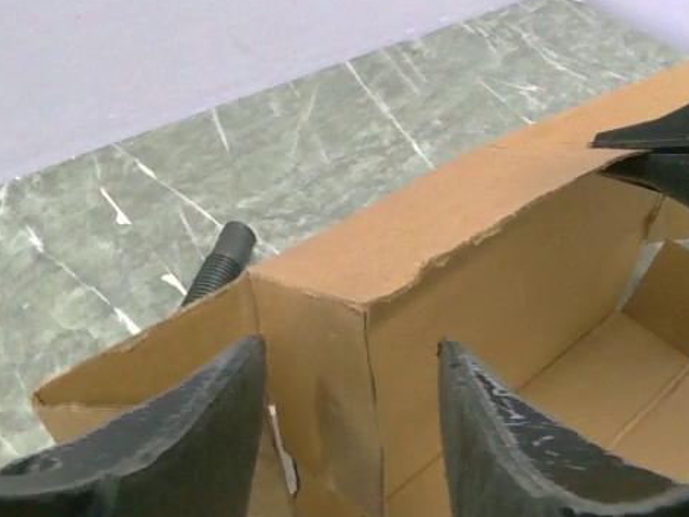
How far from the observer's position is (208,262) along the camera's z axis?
1.340 feet

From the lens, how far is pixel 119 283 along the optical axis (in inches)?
16.63

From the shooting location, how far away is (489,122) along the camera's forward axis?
1.859 feet

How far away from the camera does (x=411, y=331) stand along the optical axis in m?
0.253

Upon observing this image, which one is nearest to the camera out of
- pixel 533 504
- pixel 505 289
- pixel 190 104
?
pixel 533 504

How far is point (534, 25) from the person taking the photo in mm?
710

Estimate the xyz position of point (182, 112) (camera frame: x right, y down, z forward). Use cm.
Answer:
(-13.9, -12.6, 55.7)

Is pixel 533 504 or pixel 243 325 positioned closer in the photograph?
pixel 533 504

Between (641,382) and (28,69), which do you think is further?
(28,69)

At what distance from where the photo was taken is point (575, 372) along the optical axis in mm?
373

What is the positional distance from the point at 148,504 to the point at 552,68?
25.63 inches

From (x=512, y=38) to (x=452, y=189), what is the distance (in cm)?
55.0

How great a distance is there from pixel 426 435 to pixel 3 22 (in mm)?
385

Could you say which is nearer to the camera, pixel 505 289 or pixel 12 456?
pixel 505 289

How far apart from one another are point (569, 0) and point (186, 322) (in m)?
0.743

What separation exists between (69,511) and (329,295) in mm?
99

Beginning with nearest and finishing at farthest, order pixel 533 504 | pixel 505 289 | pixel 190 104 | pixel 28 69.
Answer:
pixel 533 504
pixel 505 289
pixel 28 69
pixel 190 104

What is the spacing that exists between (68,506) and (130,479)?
0.015 meters

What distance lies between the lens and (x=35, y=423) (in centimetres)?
34.9

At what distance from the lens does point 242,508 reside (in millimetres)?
133

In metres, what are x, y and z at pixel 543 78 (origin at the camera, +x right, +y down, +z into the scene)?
(0.200, -0.180, 0.626)

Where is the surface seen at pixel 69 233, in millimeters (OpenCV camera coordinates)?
(-193, -17, 454)

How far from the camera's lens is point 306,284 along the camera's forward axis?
163 millimetres
